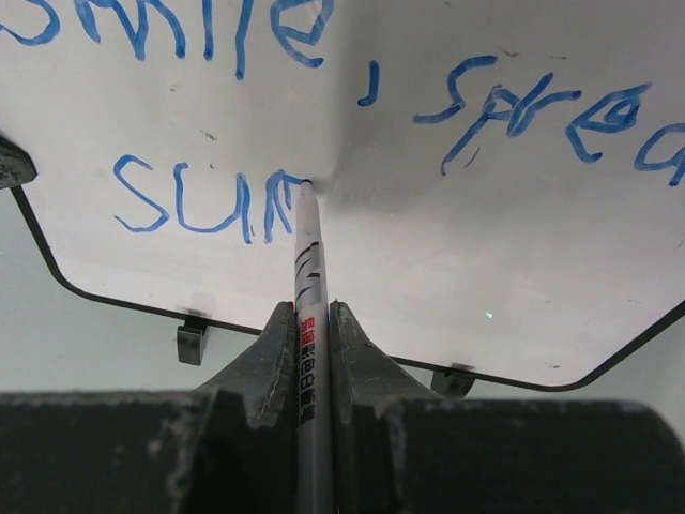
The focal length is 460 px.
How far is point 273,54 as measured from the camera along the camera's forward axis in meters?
0.14

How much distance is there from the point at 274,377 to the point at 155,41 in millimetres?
114

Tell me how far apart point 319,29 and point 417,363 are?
18.6 cm

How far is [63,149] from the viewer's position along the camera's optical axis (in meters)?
0.18

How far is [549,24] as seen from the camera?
0.12 meters

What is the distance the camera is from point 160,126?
0.16 m

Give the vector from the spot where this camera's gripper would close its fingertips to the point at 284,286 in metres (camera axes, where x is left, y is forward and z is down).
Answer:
(0.020, 0.076, -0.004)

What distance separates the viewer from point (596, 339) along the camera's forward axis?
8.88 inches

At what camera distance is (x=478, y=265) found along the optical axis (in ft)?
0.65

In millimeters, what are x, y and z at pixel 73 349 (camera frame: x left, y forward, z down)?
(165, 271, 57)

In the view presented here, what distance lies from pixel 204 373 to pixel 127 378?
0.157ft

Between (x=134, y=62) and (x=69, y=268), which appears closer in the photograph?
(x=134, y=62)

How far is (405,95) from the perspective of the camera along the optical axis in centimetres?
14.4

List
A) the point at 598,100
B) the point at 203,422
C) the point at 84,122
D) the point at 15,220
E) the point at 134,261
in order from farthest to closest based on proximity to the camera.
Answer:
1. the point at 15,220
2. the point at 134,261
3. the point at 84,122
4. the point at 598,100
5. the point at 203,422

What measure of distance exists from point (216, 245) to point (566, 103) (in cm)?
14.8

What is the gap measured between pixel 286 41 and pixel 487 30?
0.06m

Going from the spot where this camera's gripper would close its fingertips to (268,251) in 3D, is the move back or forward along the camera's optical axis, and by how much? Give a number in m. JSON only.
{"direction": "forward", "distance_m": 0.057}

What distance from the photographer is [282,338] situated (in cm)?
10.4

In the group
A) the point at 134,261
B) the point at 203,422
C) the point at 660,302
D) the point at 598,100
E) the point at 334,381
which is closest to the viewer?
the point at 203,422

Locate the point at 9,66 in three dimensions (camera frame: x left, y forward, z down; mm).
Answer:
(115, 151, -66)

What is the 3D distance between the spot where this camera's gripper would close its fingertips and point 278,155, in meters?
0.06

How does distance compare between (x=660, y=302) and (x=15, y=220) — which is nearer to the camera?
(x=660, y=302)

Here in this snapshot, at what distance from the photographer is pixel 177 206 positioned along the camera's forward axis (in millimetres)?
192

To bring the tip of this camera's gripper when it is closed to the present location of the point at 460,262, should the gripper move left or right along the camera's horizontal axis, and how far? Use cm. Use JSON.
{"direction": "right", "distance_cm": 5.8}

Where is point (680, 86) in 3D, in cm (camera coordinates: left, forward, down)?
(-9.4, 13.3, -4.8)

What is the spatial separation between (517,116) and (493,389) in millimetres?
196

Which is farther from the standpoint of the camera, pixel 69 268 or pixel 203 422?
pixel 69 268
